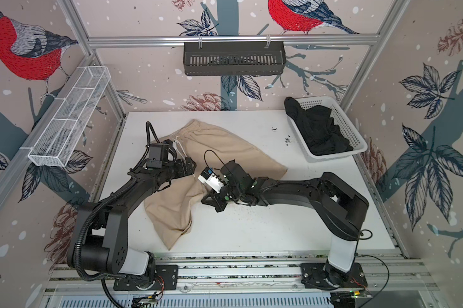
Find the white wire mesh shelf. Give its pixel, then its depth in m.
(73, 104), 0.827 m
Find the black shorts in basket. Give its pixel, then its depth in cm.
(316, 124), 110.0 cm
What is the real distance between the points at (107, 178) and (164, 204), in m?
0.300
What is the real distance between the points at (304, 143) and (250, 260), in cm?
50.3
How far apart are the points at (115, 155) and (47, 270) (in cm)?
47.2
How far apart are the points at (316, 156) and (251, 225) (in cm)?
38.1
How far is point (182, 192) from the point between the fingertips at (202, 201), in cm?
11.1
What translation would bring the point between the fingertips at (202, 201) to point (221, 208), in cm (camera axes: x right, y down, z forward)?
7.0, -0.5, -8.6
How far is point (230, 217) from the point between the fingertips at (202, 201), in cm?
13.0
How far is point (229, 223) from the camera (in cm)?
86.0
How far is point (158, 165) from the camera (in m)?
0.716
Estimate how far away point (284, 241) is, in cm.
82.9
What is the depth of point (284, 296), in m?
0.719
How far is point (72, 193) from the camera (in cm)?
87.2
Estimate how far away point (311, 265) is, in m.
0.760
